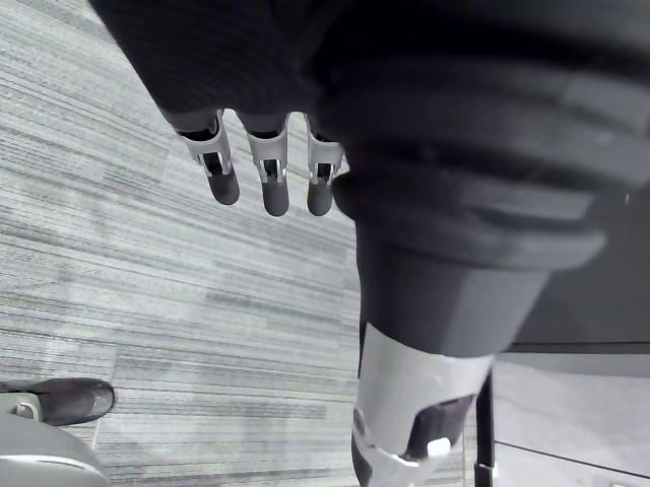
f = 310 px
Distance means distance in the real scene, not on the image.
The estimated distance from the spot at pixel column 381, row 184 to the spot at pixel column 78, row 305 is 64.4 centimeters.
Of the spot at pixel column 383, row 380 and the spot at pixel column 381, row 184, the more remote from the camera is the spot at pixel column 383, row 380.
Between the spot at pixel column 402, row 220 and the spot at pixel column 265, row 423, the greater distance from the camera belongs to the spot at pixel column 265, row 423.
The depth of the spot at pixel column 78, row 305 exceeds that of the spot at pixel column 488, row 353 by 44.4 centimeters.
